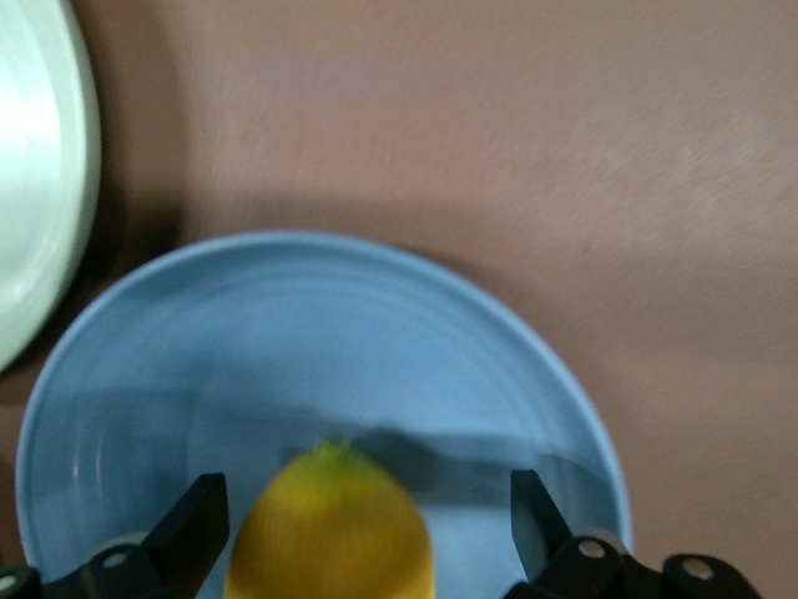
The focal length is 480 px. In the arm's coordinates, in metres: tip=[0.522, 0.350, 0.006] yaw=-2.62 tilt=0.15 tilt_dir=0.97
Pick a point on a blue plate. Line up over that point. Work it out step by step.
Blue plate: pixel (151, 362)
Going straight down, the gripper lands at: (370, 477)
Gap right in the picture ~ -0.075 m
Gap up in the picture ~ 0.038 m
Picture right, in the arm's axes = (cos(yaw), sin(yaw)) = (cos(-2.62), sin(-2.62)) = (-0.867, -0.498)
Picture up, in the arm's axes = (-sin(yaw), cos(yaw)) = (0.498, -0.867)
Move = gap right * picture right + gap up * picture up = -0.075 * (-0.867, -0.498) + 0.038 * (0.498, -0.867) = (0.084, 0.004) m
New position = tip + move = (0.522, 0.350) + (0.084, 0.004) = (0.606, 0.354) m
Length of the move = sqrt(0.084**2 + 0.004**2) = 0.084 m
Lined up to begin with (within 0.02 m)? 0.084 >= 0.02, so no
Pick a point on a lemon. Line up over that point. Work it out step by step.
Lemon: pixel (331, 530)
Going straight down, the gripper lands at: (370, 477)
Gap right in the picture ~ -0.005 m
Gap up in the picture ~ 0.001 m
Picture right, in the arm's axes = (cos(yaw), sin(yaw)) = (cos(-2.62), sin(-2.62)) = (-0.867, -0.498)
Picture up, in the arm's axes = (-sin(yaw), cos(yaw)) = (0.498, -0.867)
Move = gap right * picture right + gap up * picture up = -0.005 * (-0.867, -0.498) + 0.001 * (0.498, -0.867) = (0.005, 0.002) m
New position = tip + move = (0.522, 0.350) + (0.005, 0.002) = (0.527, 0.352) m
Length of the move = sqrt(0.005**2 + 0.002**2) = 0.005 m
Lined up to begin with (within 0.02 m)? 0.005 < 0.02, so yes
